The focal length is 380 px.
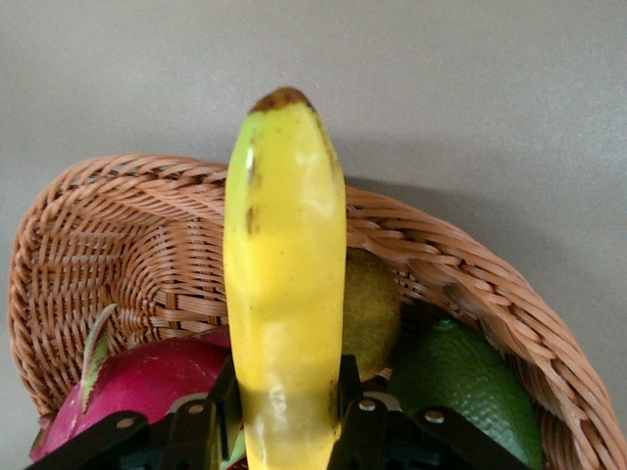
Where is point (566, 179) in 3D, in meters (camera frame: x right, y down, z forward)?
(0.117, -0.027, 0.176)

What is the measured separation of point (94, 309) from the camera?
279mm

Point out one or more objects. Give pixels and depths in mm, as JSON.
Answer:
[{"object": "banana", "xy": [285, 295], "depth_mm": 111}]

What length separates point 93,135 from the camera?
280 millimetres

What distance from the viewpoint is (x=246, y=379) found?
0.126 metres

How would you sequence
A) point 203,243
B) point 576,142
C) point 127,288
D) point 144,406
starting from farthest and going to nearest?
point 127,288 > point 203,243 > point 144,406 > point 576,142

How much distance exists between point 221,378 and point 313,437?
0.126 ft

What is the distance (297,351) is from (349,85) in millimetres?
147

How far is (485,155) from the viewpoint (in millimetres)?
186

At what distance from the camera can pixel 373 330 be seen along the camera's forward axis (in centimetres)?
17.0

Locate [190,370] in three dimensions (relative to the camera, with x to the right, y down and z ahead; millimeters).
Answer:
(-69, 74, 208)

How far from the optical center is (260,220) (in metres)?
0.103

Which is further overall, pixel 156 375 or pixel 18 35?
pixel 18 35

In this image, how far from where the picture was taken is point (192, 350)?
22.3 cm

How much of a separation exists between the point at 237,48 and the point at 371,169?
4.26 inches

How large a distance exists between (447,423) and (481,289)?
5.1cm

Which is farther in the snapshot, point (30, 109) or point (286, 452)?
point (30, 109)

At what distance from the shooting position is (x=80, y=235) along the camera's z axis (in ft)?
0.797
